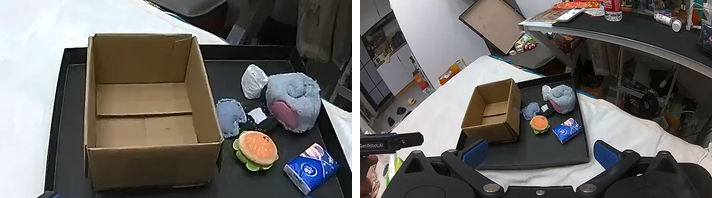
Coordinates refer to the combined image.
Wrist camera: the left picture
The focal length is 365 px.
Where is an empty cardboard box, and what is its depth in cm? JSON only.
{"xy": [147, 114], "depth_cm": 51.7}
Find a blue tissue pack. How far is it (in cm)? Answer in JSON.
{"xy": [311, 168], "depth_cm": 47.2}
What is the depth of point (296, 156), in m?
0.487
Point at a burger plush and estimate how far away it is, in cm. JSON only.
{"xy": [256, 150], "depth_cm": 47.2}
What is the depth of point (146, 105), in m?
0.527
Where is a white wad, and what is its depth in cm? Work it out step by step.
Pixel: (255, 81)
Edge pixels: (245, 96), (260, 68)
Size in pixels = √((260 - 245)² + (96 - 68)²) = 32 px
True size ≈ 5.0 cm
Distance from the camera = focal length · true size / size in pixels = 365 · 5.0 / 32 = 57.0 cm
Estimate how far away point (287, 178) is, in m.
0.480
